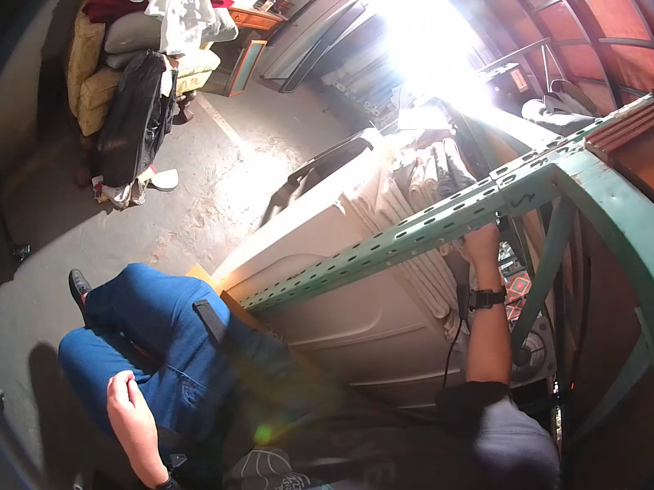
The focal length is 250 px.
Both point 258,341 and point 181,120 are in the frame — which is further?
point 181,120

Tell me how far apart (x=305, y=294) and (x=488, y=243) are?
397 millimetres

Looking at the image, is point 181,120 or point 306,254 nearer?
point 306,254

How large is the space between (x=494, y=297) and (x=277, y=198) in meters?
1.70

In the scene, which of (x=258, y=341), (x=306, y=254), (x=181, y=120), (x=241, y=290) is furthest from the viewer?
(x=181, y=120)

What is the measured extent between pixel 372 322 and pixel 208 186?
1.35 m

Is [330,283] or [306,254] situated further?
[306,254]

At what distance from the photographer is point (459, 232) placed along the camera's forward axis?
0.33 m

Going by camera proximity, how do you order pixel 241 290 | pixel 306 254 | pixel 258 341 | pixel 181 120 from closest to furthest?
1. pixel 258 341
2. pixel 306 254
3. pixel 241 290
4. pixel 181 120

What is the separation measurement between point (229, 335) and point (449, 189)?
0.50 metres

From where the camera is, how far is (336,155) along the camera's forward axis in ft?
5.57

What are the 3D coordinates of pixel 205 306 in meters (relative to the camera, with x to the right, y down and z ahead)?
(-0.234, 0.117, 0.431)

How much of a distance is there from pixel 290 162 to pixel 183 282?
76.20 inches

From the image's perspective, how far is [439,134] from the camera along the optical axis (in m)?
0.98

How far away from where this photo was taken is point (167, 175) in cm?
123.7

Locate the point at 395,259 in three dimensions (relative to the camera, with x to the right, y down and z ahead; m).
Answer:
(0.116, 0.025, 0.414)

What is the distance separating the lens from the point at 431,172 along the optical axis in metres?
0.49

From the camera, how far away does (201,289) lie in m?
0.47

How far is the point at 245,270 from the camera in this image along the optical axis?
643 mm

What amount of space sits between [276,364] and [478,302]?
1.331 feet

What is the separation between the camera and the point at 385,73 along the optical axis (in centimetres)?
335.4

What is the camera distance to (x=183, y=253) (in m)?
1.15

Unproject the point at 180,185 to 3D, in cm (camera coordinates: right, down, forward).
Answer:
(-88.3, -34.4, 128.6)
